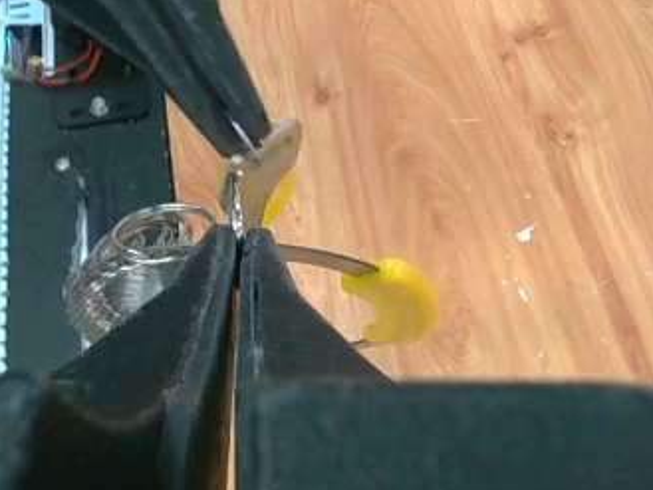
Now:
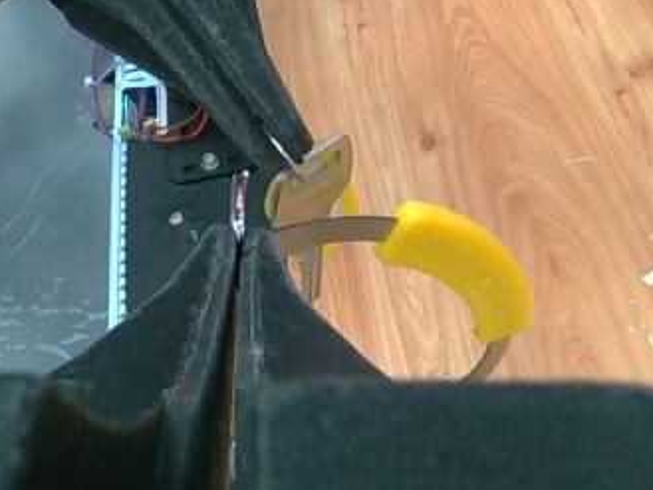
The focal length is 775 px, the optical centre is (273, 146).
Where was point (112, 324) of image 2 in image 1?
out of view
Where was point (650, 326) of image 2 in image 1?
[520, 280]
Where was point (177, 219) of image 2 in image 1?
[64, 164]
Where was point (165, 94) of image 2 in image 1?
[53, 33]
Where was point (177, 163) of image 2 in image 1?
[64, 107]
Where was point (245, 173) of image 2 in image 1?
[135, 120]
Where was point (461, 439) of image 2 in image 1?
on the gripper
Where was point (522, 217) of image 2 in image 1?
[409, 174]
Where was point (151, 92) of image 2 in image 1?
[37, 30]
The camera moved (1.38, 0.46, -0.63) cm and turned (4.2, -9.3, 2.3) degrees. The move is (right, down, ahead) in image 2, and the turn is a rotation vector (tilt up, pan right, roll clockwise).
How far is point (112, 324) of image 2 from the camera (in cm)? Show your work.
In image 1: out of view, so can't triangulate
Depth by eye: about 54.1 cm
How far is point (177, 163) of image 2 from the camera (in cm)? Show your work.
In image 1: (64, 107)
Lens distortion: small
Corrected for the turn = (64, 107) rotated by (-4.2, 9.3, -2.3) degrees = (194, 170)
Parallax in x = 194 - 177 = 17 px
Pixels from centre = 194 - 273 = -79 px
Depth = (focal length * move right - pixels from centre * move ahead) / parallax = (775 * 1.38 - (-79) * (-0.63)) / 17 = (1069.5 - 49.77) / 17 = 1019.73 / 17 = 60.0 cm
